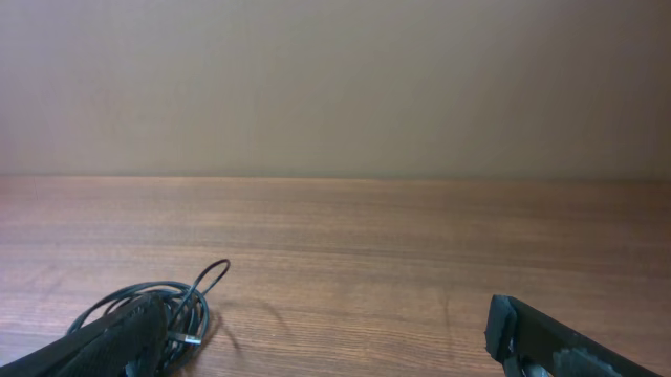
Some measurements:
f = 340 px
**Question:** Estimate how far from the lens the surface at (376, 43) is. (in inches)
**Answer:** 21.1 in

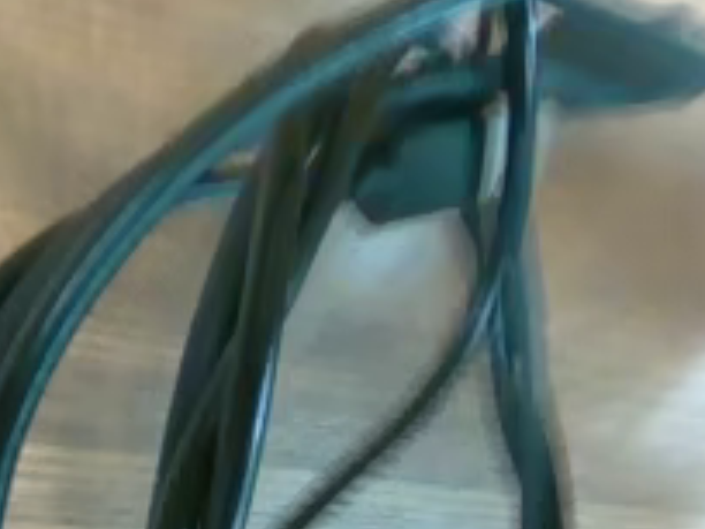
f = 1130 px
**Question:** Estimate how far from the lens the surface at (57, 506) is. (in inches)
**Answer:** 6.4 in

